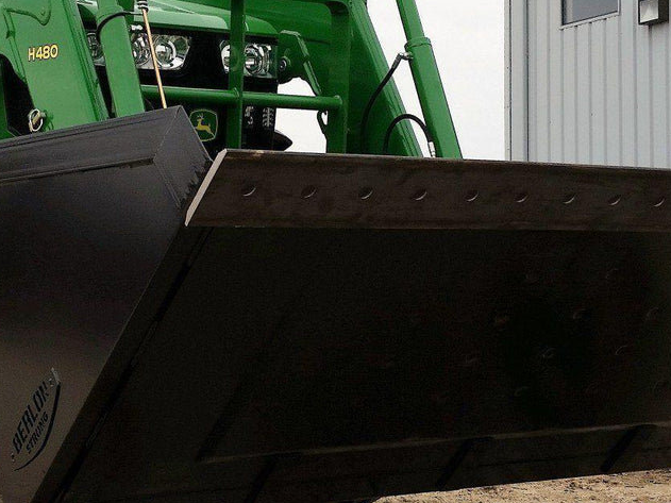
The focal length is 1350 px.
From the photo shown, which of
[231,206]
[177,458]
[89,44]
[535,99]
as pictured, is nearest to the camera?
[231,206]

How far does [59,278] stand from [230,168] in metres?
0.60

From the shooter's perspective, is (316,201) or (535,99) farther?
(535,99)

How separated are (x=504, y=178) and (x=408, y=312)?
469 mm

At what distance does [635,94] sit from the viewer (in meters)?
12.8

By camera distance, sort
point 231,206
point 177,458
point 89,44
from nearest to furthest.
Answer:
point 231,206
point 177,458
point 89,44

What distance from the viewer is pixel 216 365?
118 inches

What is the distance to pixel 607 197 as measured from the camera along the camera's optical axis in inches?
119

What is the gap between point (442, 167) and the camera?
277 centimetres

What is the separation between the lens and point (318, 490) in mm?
3358

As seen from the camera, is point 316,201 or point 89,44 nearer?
point 316,201

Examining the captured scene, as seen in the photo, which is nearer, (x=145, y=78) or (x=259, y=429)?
(x=259, y=429)

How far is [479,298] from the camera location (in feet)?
10.6

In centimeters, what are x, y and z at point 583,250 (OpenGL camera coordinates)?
(58, 0, -324)

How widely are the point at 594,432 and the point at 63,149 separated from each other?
1697mm

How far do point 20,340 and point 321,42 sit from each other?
7.11 ft

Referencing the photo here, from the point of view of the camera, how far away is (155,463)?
3.07m

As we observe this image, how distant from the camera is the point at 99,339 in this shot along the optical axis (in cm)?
283

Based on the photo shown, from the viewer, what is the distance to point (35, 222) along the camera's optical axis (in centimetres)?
297

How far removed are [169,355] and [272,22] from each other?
2.25 metres

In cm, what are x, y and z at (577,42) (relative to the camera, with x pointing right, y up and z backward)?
(236, 205, -1338)

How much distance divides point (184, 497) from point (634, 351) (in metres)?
1.25

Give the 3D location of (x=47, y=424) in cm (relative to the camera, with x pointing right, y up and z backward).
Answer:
(-63, -38, -293)
